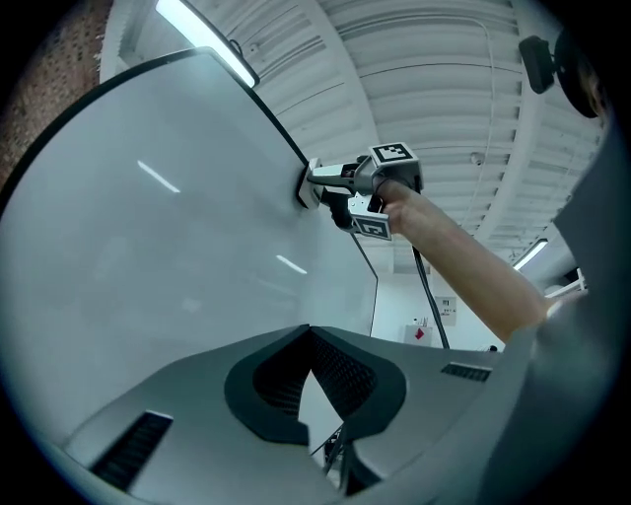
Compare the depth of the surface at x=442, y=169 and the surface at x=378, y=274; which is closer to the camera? The surface at x=442, y=169.
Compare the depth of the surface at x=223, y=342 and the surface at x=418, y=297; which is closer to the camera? The surface at x=223, y=342.
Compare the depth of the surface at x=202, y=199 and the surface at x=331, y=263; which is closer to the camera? The surface at x=202, y=199.
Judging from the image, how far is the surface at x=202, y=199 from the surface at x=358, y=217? 219 millimeters.
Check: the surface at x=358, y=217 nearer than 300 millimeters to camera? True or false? True.
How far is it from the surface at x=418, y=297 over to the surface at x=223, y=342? 3716 millimeters.
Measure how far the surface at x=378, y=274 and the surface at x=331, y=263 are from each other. 3551 millimeters.
